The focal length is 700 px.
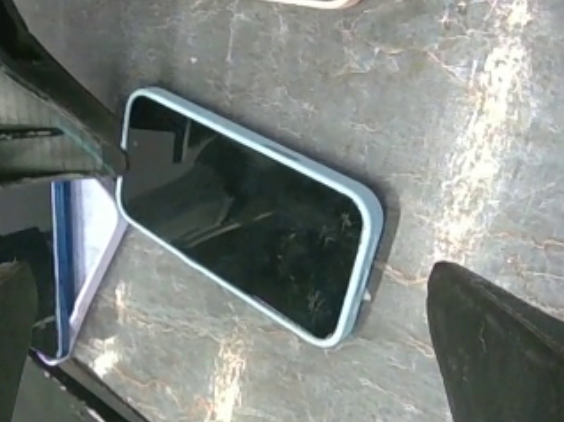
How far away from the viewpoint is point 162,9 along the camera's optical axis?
339 mm

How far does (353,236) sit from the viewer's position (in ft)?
0.922

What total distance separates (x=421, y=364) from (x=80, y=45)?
25.0 centimetres

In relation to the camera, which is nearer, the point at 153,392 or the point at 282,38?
the point at 282,38

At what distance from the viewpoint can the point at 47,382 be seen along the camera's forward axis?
18.81 inches

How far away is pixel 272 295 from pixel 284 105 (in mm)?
85

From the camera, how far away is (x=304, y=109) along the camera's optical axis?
0.298 m

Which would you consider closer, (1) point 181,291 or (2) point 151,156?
(2) point 151,156

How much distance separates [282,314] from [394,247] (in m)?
0.062

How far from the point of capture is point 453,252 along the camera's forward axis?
0.886 ft

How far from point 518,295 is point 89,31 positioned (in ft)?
0.856

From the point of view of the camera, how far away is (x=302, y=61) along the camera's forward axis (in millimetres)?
294

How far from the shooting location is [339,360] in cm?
31.5

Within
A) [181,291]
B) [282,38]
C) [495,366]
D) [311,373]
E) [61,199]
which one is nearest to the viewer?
[495,366]

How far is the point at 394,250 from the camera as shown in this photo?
0.937 ft

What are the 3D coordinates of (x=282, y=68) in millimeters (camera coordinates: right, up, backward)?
(0, 62, -301)

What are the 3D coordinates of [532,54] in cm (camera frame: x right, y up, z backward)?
(8.4, 5.3, -23.6)

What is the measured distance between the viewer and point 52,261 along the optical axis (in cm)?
40.7

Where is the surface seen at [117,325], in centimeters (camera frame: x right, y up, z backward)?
(-9.9, -6.9, -41.5)

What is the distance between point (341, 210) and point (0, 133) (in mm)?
158

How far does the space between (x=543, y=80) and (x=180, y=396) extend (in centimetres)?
25.9

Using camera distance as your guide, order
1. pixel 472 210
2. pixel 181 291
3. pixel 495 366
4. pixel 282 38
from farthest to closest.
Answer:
1. pixel 181 291
2. pixel 282 38
3. pixel 472 210
4. pixel 495 366

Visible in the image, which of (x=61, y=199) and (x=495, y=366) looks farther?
(x=61, y=199)
